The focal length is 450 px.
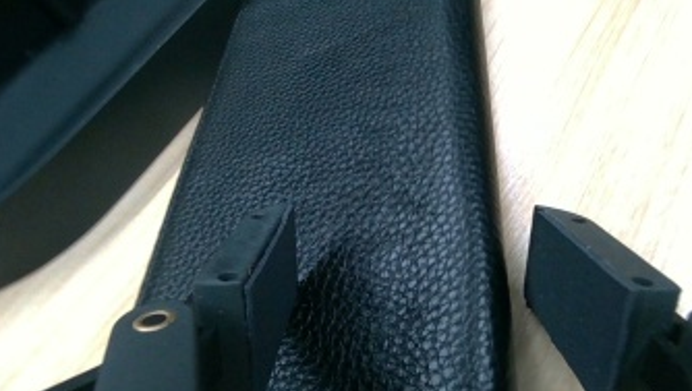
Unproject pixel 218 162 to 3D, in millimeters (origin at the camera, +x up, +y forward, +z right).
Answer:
(10, 138, -38)

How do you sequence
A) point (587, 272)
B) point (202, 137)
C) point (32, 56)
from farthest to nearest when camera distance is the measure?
point (32, 56) → point (202, 137) → point (587, 272)

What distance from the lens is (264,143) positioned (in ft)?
0.45

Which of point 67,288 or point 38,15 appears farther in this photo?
point 38,15

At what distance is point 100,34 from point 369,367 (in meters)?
0.26

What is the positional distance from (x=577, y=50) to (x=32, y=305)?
0.667ft

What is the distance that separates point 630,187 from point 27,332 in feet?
0.63

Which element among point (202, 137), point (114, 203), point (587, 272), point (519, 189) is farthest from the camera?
point (114, 203)

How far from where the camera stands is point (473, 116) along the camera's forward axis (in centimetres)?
12.0

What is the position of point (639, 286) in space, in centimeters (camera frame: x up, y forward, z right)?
(-1.3, 6.1, 4.2)

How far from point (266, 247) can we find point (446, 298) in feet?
0.11

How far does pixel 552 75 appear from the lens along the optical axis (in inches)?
5.44

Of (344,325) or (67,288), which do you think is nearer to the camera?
(344,325)

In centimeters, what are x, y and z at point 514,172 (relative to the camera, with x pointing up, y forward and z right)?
(0.6, 12.4, 4.7)

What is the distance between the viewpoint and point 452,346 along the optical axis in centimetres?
7.7

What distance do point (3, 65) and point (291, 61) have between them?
19.9 cm

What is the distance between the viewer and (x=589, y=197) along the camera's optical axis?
0.11m

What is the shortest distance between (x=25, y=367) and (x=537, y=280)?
6.22 inches

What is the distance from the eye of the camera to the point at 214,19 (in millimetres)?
180

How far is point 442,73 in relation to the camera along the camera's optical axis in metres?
0.13

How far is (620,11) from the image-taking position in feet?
0.47

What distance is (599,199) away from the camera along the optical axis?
0.366 feet
